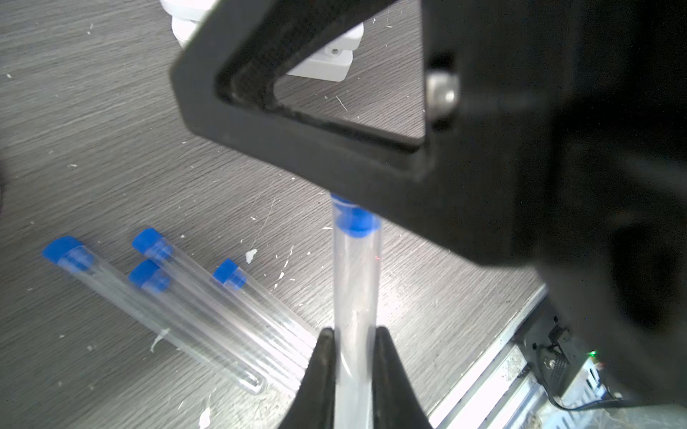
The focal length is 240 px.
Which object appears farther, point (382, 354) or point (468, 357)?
point (468, 357)

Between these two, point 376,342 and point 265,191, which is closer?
point 376,342

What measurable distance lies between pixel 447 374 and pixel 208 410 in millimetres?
198

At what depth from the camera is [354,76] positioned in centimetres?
24.3

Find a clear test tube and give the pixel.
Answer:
(356, 282)

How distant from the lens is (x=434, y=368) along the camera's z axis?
21.9cm

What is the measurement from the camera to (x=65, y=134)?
163mm

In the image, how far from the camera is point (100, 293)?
15.9cm

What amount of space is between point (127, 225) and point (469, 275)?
29.6cm

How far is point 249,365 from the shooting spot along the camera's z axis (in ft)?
0.580

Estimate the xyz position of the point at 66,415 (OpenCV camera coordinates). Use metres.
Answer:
(-0.170, 0.118, 0.145)

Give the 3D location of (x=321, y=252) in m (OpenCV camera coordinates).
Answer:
(-0.022, 0.035, 0.206)

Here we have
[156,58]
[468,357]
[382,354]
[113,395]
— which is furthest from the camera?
[468,357]

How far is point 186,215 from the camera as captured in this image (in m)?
0.180

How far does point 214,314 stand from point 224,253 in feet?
0.135

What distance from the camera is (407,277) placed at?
226 millimetres

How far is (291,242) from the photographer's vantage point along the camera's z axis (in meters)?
0.200

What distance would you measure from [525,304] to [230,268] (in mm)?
298
